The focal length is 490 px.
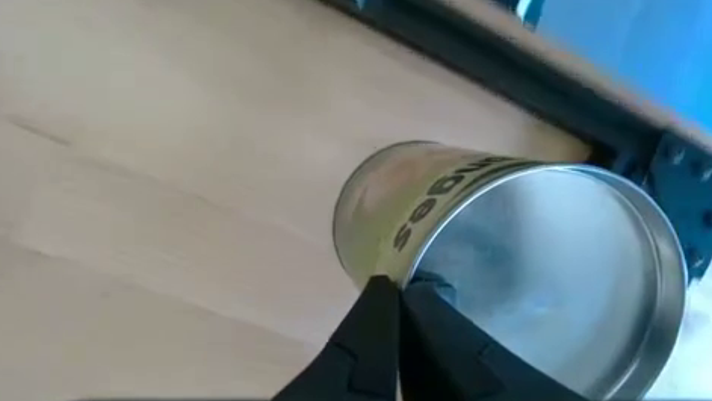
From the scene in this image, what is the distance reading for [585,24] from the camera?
0.240 metres

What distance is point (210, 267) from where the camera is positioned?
0.220m

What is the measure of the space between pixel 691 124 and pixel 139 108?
0.262m

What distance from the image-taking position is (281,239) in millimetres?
225

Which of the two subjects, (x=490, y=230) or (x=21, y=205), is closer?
(x=490, y=230)

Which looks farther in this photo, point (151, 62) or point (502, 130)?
point (502, 130)

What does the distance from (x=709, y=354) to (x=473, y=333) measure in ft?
0.893

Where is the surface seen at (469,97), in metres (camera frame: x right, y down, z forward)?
(0.053, -0.048, 0.234)

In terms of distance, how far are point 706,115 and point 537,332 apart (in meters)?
0.211

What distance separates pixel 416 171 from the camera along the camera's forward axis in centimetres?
14.5

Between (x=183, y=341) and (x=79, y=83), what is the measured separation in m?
0.119

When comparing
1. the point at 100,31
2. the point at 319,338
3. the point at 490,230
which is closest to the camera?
the point at 490,230

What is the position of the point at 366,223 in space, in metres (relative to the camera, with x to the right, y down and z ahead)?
(0.003, 0.007, 0.151)

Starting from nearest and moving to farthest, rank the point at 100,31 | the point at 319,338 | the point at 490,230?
the point at 490,230 → the point at 100,31 → the point at 319,338

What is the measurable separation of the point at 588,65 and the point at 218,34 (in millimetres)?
168

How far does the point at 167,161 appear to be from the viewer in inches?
8.30

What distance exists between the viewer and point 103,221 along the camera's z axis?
20.8 centimetres

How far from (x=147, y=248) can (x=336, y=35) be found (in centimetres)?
12.5

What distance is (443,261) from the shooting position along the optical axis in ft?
0.404

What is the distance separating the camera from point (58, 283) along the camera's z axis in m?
0.207

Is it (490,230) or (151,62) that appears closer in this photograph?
(490,230)

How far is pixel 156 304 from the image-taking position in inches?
8.55

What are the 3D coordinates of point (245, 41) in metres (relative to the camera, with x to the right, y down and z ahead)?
(-0.047, -0.067, 0.211)
